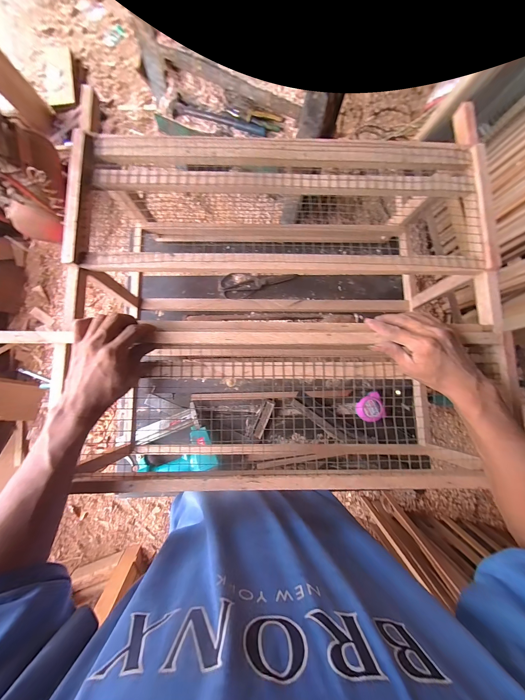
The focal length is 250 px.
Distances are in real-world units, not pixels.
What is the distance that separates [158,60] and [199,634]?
139.6 cm

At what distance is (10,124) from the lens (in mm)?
1218

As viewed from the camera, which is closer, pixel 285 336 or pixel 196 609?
pixel 196 609

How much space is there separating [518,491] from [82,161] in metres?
0.743

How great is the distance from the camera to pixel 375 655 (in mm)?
179

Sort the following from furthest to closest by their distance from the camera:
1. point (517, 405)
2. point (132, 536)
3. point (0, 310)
point (0, 310)
point (132, 536)
point (517, 405)

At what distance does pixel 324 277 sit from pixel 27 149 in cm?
165.3

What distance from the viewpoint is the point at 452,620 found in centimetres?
22.3

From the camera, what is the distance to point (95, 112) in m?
0.431

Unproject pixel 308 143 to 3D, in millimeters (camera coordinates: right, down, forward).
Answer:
(76, -339, 429)

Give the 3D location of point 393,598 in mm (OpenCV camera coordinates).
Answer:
(127, 242, 239)

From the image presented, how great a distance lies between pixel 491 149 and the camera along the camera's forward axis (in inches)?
46.10

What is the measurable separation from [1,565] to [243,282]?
63.6 cm

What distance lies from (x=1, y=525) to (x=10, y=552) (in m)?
0.030

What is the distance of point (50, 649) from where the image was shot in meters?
0.211

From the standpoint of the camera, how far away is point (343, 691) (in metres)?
0.156

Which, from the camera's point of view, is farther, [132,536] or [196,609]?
[132,536]

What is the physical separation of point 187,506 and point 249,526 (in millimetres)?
299

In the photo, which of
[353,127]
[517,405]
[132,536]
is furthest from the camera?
[353,127]

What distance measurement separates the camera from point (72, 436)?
29.5 centimetres

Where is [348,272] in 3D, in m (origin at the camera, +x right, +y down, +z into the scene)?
(0.137, -0.122, 0.408)

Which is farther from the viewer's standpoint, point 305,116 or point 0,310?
point 0,310

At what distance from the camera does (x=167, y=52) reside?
33.76 inches
